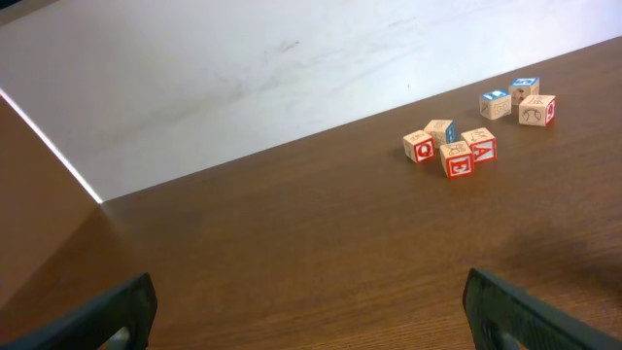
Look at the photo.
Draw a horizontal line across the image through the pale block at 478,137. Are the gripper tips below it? Yes.
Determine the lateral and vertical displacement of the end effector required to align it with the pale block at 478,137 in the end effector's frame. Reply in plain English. The sideways and vertical offset from the gripper's axis to the pale block at 478,137 is 201mm right and 53mm down.
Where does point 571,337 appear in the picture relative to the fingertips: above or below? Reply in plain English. Point 571,337 appears below the fingertips in the picture.
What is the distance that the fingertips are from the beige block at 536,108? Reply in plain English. The straight-line distance between the gripper tips and the beige block at 536,108 is 430mm.
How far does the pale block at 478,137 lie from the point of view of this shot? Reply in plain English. Along the camera's viewing axis, the pale block at 478,137 is 378mm out.
